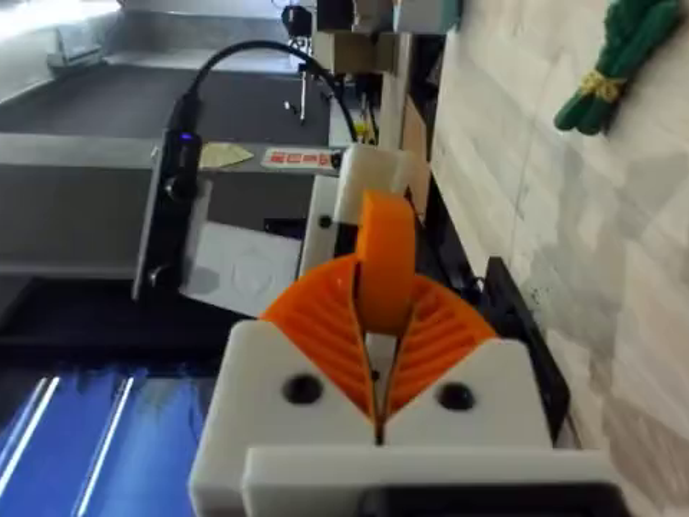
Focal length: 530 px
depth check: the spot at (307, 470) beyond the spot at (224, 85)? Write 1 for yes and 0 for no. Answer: 0
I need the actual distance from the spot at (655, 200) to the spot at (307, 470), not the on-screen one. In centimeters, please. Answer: 25.5 cm.
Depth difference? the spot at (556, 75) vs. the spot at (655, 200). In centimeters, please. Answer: 13.4 cm.
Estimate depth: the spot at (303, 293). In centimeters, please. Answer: 17.9 cm.
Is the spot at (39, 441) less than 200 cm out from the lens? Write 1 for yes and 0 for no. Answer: 0
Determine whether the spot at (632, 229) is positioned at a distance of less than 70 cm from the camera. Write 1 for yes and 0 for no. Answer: 1
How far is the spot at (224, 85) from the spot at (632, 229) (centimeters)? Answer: 674.1 cm.
